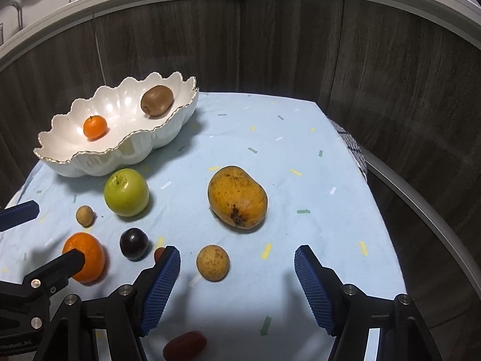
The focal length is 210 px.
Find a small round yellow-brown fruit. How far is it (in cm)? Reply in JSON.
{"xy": [212, 258], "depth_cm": 14.3}
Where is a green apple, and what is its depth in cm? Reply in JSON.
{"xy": [125, 187], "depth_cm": 17.2}
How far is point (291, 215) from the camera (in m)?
0.194
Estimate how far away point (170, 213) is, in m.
0.200
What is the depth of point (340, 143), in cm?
27.1
